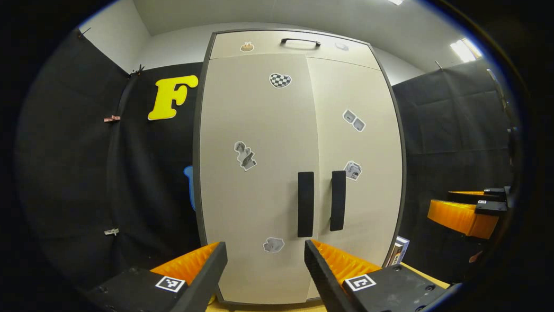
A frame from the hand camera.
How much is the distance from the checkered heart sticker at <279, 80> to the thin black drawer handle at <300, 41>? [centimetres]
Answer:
Approximately 21.3 centimetres
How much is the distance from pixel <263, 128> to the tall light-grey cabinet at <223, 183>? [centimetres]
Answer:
Approximately 14.6 centimetres
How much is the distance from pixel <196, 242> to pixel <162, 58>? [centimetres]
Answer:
Approximately 139.9 centimetres
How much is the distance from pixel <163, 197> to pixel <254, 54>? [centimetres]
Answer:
Approximately 85.6 centimetres
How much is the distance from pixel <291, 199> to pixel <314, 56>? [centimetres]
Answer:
Approximately 42.6 centimetres
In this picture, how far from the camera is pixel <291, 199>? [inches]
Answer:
Approximately 12.4 inches
